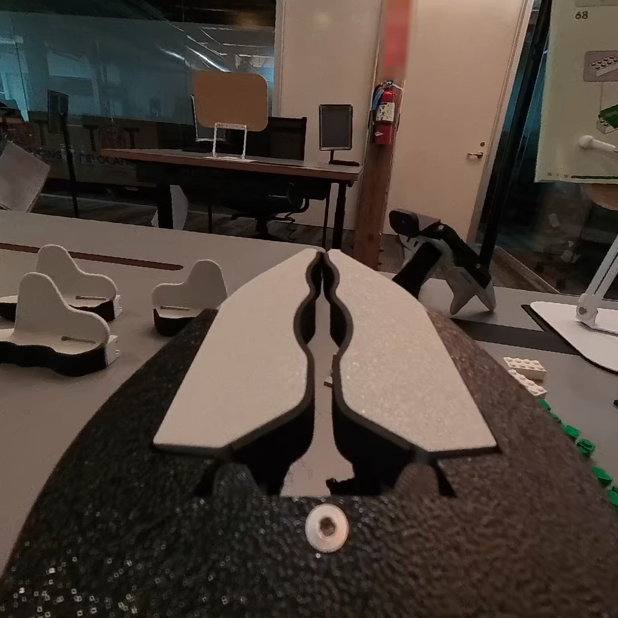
- shallower of pixel (541,313) and pixel (447,467): Pixel (447,467)
- viewer distance to pixel (66,434): 19 centimetres
- depth to pixel (240,160): 162 centimetres
- point-to-point distance pixel (181,63)–pixel (447,467): 450 centimetres
- which nearer pixel (219,322) or pixel (181,63): Pixel (219,322)
- pixel (269,38) camera depth: 328 centimetres
- Distance (pixel (269,38), pixel (240,160)): 256 centimetres
